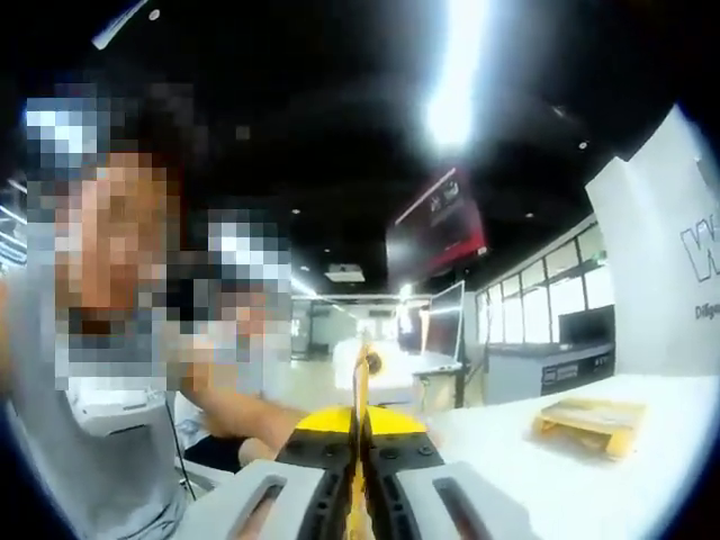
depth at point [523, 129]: 5 feet
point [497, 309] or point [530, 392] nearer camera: Point [530, 392]
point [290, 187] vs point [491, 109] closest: Point [491, 109]
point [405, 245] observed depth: 3 feet
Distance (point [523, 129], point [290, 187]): 8 feet
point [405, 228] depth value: 3 feet
